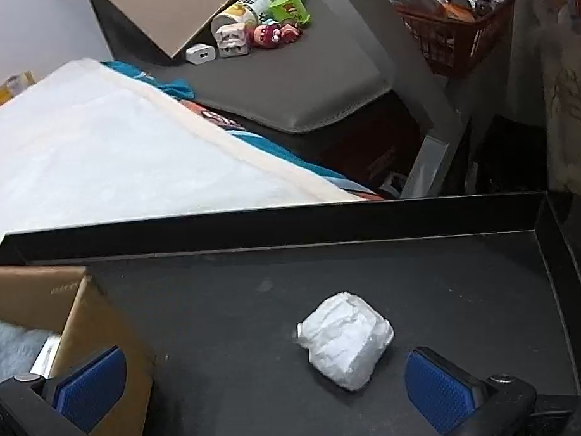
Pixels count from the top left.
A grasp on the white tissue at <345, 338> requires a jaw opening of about 40mm.
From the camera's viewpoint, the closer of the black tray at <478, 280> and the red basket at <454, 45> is the black tray.
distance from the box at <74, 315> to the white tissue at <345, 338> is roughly 123mm
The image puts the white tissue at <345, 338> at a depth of 219mm.
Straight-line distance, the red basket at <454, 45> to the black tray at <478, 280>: 289mm.
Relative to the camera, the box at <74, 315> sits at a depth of 175mm.
